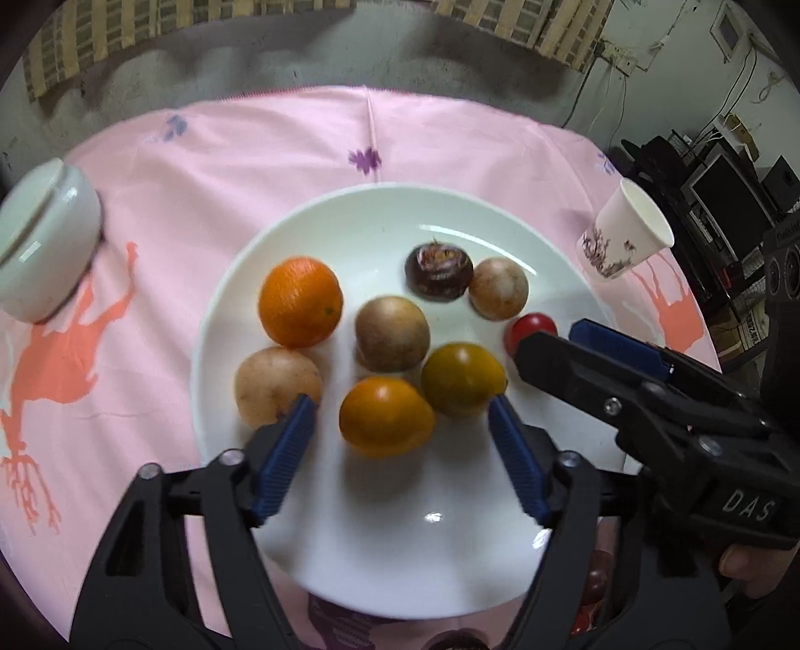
<question>Jaw opening for the orange-yellow fruit?</question>
<answer>3.6 centimeters</answer>
<question>what depth is the white plate at</question>
<answer>13.1 centimeters</answer>
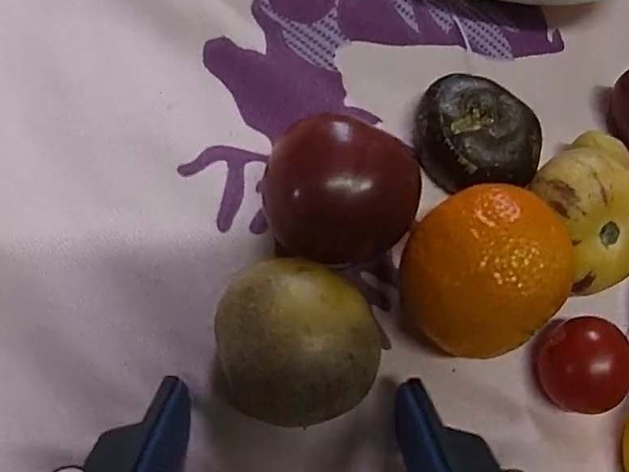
<question>Jaw opening for the brown-green round fruit?</question>
<answer>4.0 centimeters</answer>
<question>what depth is the dark red tomato at</question>
<answer>11.3 centimeters</answer>
